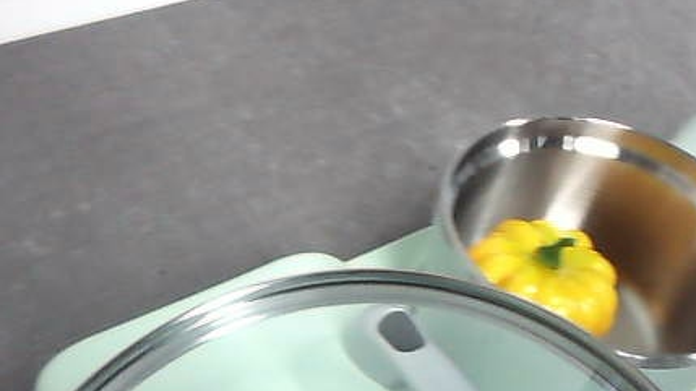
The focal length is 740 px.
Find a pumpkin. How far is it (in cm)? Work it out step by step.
Location: (549, 271)
Edge pixels: (490, 234), (619, 299)
Size in the image = sqrt((619 - 490)^2 + (299 - 234)^2) = 144 px
Physical size ≈ 7.4 cm
Depth = focal length * physical size / size in the image = 740 * 7.4 / 144 = 38.0 cm
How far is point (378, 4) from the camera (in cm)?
72.1
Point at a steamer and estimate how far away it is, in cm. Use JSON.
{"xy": [683, 224], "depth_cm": 39.8}
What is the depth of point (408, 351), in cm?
31.5
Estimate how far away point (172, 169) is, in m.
0.544
